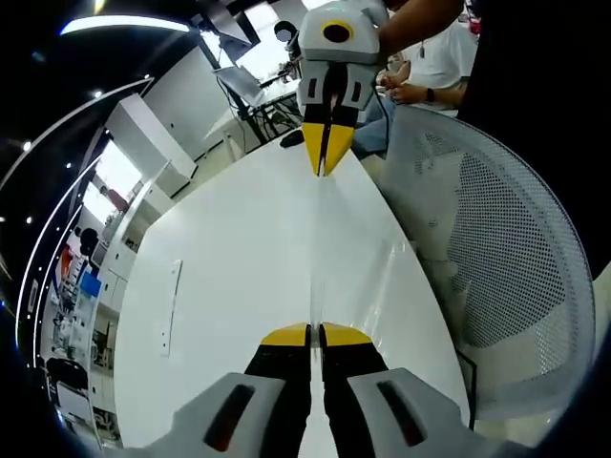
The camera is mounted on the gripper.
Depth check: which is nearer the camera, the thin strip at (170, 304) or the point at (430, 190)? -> point at (430, 190)
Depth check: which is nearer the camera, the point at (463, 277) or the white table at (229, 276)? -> point at (463, 277)
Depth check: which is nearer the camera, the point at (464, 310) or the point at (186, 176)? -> point at (464, 310)
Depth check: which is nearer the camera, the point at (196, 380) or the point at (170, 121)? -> point at (196, 380)
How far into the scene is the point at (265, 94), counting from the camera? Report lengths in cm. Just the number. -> 86.1
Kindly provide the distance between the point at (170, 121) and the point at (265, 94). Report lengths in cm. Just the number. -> 449.9
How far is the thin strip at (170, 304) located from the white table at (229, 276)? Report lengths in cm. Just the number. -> 26.4
